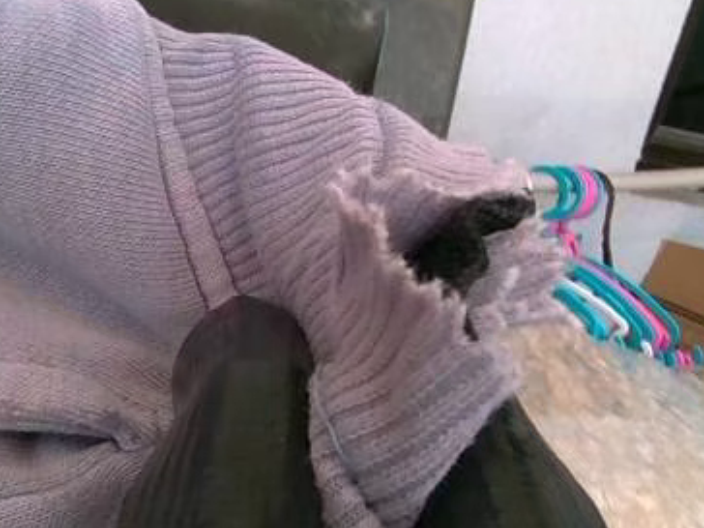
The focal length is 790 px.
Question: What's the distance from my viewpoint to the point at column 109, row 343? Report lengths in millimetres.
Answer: Approx. 103 millimeters.

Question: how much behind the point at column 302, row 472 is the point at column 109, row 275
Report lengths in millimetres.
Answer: Approx. 39 millimeters.

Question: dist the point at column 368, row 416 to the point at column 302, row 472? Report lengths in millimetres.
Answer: Approx. 8 millimeters.

